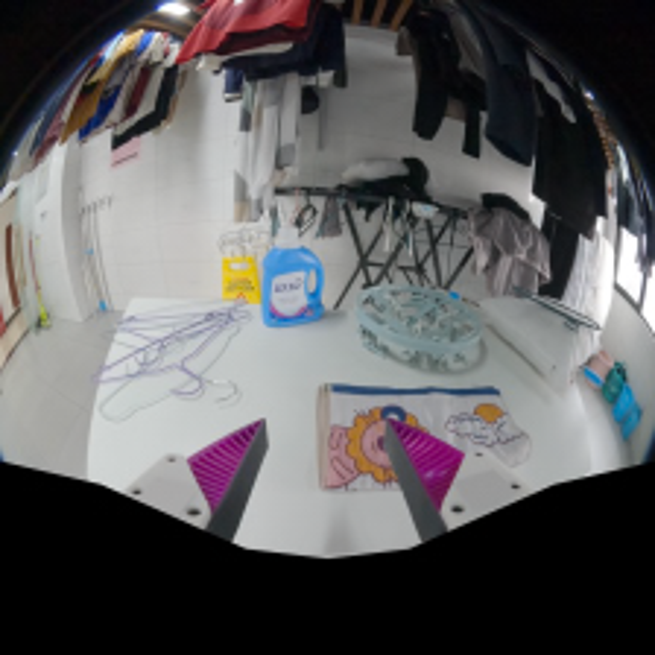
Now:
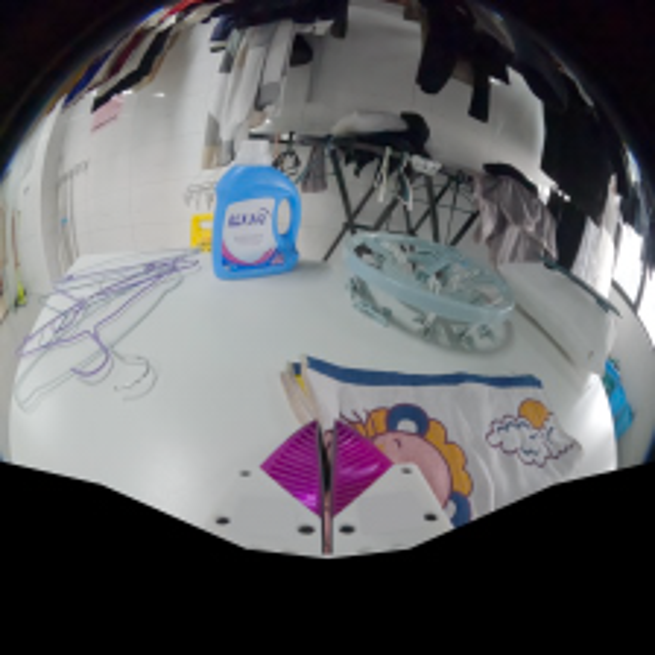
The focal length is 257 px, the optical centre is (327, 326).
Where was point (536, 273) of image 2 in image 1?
[509, 305]
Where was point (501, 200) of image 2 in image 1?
[493, 233]
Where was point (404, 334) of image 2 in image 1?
[396, 363]
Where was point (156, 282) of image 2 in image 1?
[220, 329]
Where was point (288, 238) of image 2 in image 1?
[315, 296]
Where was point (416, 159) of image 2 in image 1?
[416, 205]
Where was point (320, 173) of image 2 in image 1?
[335, 222]
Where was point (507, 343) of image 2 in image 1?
[478, 364]
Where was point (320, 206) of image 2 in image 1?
[336, 247]
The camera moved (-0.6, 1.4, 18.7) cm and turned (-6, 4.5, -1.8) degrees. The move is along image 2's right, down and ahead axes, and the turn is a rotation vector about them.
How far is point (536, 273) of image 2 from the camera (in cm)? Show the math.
In image 1: (509, 305)
Lens distortion: too large to triangulate
Depth by eye ≈ 41.0 cm
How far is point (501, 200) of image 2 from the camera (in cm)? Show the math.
In image 1: (493, 233)
Lens distortion: too large to triangulate
Depth by eye ≈ 77.5 cm
